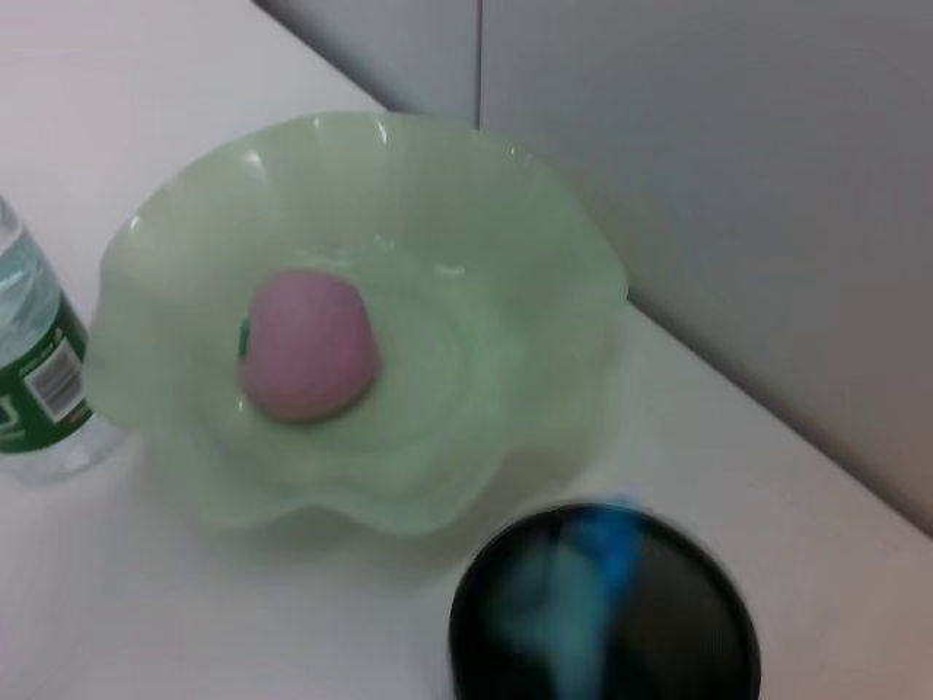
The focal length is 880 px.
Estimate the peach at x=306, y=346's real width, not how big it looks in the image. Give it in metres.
Approximately 0.056 m.
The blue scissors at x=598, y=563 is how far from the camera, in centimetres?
Approximately 26.5 cm.
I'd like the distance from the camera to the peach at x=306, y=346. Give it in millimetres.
Approximately 357 mm.
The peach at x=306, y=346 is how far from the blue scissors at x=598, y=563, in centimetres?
Approximately 15.4 cm.
